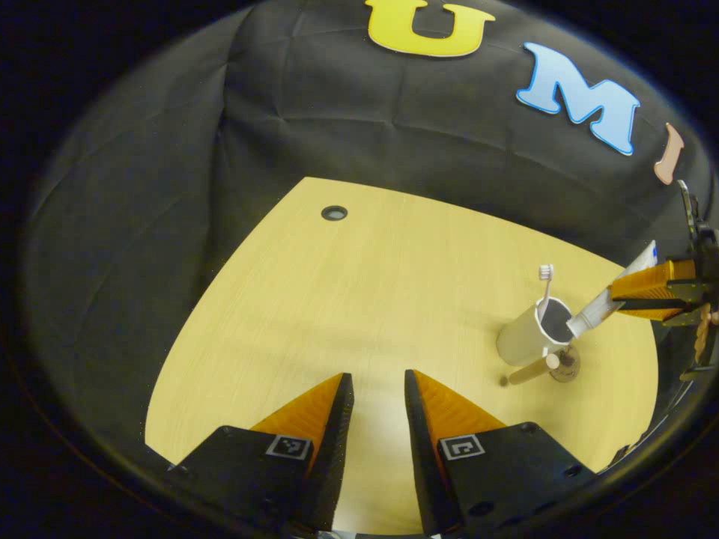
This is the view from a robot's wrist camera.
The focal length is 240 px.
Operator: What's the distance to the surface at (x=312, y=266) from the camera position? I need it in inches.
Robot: Measured from the camera, the surface at (x=312, y=266) is 16.3 inches away.
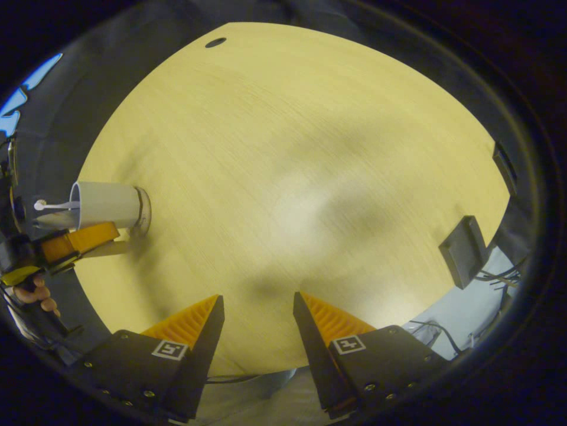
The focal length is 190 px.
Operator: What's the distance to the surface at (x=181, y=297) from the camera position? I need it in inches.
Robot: Measured from the camera, the surface at (x=181, y=297) is 9.5 inches away.
